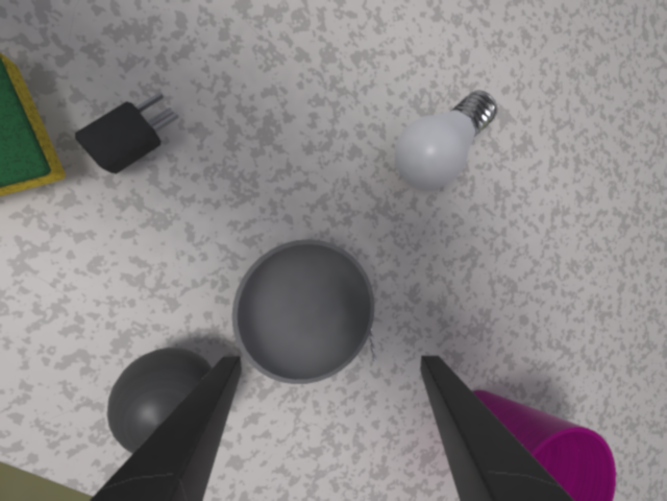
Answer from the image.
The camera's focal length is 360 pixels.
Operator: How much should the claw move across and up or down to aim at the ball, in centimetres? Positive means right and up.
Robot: (-8.8, -4.7)
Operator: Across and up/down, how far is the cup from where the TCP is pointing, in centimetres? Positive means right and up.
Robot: (17.1, -15.3)
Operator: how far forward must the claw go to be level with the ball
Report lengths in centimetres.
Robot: 4.0
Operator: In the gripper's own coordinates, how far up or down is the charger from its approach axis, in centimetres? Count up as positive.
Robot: 7.1
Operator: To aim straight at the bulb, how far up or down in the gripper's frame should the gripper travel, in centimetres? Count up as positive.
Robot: 6.6
